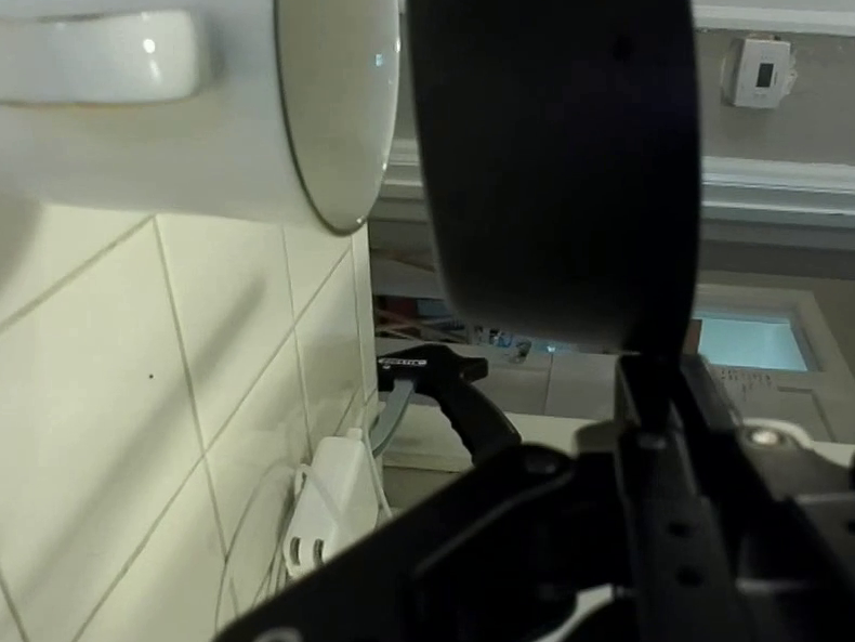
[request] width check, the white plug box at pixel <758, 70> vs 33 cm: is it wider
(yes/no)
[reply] no
